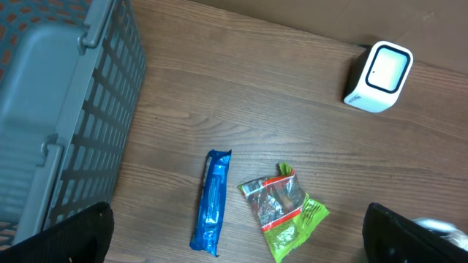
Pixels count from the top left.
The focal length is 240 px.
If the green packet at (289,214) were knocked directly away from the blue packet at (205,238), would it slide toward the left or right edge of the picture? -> right
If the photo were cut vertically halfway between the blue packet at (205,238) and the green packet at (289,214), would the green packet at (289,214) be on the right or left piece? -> right
